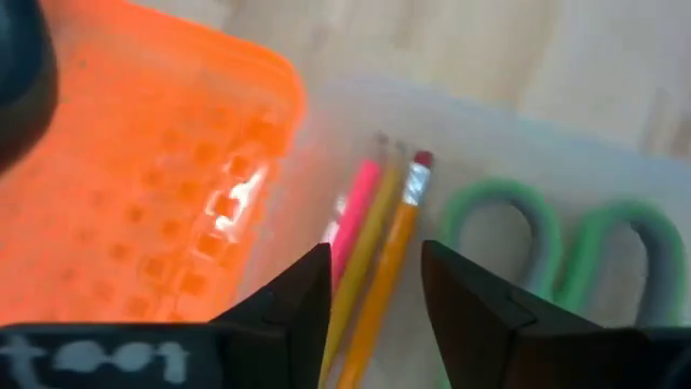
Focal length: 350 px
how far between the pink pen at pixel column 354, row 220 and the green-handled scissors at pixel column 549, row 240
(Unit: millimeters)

68

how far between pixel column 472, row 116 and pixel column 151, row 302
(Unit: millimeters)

145

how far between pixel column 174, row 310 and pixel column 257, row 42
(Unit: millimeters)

119

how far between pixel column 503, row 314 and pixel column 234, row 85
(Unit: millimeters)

136

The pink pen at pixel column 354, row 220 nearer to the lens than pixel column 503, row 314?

No.

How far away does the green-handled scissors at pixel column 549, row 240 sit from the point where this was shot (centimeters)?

12

